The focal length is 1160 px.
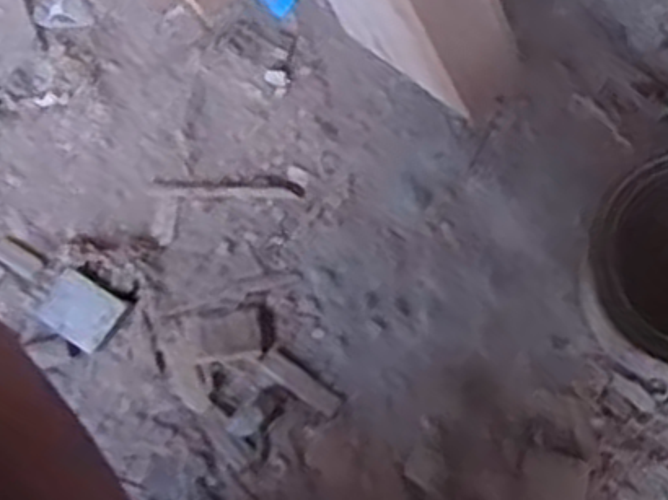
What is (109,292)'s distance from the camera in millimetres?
724

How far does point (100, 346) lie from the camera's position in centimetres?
72.1

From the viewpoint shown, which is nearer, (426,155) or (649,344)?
(649,344)

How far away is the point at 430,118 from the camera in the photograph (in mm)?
714

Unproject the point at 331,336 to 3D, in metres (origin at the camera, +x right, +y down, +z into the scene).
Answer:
(0.000, 0.050, 0.702)

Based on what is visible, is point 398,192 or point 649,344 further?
point 398,192

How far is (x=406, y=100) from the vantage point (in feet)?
2.35

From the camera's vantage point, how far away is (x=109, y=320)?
2.368ft

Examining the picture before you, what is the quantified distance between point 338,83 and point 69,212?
183 millimetres

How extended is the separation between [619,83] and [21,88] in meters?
0.37

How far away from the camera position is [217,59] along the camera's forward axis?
736 millimetres

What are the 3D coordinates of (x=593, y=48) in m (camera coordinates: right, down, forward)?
(0.159, -0.124, 0.697)

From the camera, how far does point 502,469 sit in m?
0.67

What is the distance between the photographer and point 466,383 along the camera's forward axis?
26.85 inches

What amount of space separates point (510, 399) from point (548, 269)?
7.8 centimetres

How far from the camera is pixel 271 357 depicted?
70.6 cm

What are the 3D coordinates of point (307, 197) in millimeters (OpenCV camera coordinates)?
(-16, -32, 718)

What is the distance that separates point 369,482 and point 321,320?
0.10 m

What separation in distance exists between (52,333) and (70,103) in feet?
0.46

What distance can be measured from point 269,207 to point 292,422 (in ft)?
0.42
